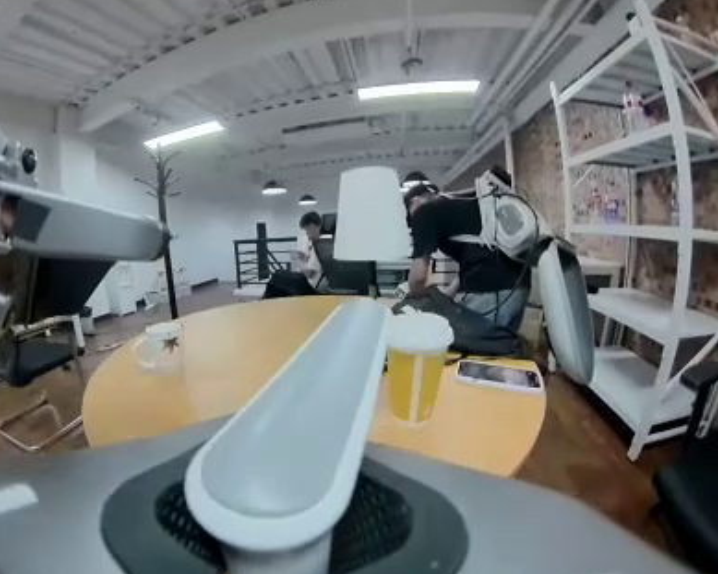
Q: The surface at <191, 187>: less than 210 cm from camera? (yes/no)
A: No
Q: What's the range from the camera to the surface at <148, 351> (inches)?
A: 16.3 in
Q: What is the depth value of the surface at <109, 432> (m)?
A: 0.262 m
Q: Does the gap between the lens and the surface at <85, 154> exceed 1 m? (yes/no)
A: Yes
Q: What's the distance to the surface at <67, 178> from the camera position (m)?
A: 2.019 m
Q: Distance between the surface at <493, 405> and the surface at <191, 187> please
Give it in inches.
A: 218.4 in
